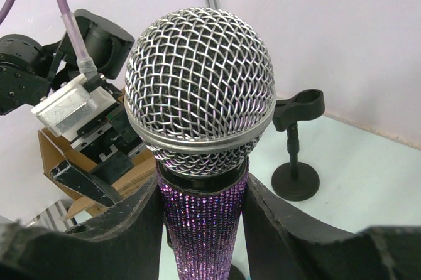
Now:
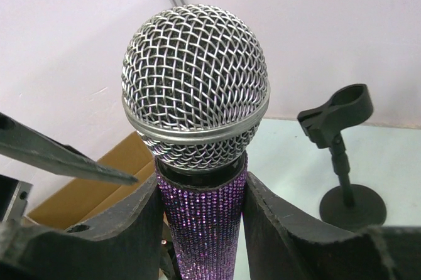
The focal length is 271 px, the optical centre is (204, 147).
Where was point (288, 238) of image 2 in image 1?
on the gripper
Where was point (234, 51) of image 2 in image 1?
moved
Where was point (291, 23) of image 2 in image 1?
[295, 15]
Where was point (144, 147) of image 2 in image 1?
hidden
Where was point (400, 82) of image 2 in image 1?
[366, 90]
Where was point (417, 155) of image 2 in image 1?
[359, 151]
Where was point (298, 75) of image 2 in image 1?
[291, 61]
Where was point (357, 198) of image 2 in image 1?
[301, 173]
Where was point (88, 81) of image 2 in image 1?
hidden
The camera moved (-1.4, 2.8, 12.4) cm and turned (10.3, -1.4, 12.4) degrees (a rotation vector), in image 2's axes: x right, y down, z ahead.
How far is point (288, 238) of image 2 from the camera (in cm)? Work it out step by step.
In image 1: it moves with the camera, so can't triangulate
Estimated depth ≈ 6.6 cm
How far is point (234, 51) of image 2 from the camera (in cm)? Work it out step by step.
In image 1: it moved, so can't triangulate
Estimated depth ≈ 7.8 cm
